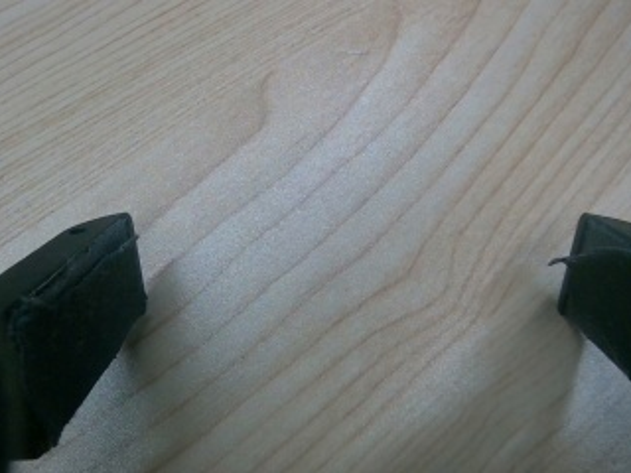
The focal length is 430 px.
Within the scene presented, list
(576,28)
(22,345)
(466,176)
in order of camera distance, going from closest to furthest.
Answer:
(22,345) < (466,176) < (576,28)

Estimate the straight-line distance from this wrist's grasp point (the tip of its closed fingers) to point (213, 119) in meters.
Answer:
0.051

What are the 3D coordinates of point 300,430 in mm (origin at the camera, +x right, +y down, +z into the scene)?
(-3, 39, 86)

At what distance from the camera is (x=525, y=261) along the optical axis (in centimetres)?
10.0

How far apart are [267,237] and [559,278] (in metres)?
0.069

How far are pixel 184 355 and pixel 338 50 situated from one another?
0.308 ft

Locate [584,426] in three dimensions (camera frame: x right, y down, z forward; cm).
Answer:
(5.5, 3.9, 8.6)

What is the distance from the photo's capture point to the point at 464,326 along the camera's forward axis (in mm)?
94

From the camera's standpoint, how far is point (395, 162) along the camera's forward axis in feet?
0.362

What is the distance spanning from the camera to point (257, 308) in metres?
0.096

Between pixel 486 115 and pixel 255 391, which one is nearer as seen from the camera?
pixel 255 391

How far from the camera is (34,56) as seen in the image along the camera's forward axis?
125 mm

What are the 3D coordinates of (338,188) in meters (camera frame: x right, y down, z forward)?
(0.006, -0.012, 0.108)

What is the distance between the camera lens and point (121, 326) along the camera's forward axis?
0.078 metres

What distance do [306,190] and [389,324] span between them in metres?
0.038

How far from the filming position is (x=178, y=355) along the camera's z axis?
92 millimetres

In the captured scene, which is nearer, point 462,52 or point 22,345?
point 22,345

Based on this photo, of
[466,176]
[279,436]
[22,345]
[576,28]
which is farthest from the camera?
[576,28]

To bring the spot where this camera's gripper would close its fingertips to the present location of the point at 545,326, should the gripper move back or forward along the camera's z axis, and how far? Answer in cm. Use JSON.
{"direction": "back", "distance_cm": 1.8}

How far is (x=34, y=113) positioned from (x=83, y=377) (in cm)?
8.5

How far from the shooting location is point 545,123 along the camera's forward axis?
115mm

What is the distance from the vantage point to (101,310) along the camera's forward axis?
0.071 m

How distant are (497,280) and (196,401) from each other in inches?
2.80

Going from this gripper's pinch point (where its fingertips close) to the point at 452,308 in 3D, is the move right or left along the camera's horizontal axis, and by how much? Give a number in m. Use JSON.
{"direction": "right", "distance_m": 0.020}

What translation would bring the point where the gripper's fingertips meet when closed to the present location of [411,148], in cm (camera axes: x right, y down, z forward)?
(1.4, -2.5, 0.1)

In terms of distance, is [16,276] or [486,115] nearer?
[16,276]

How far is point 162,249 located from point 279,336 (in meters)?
0.035
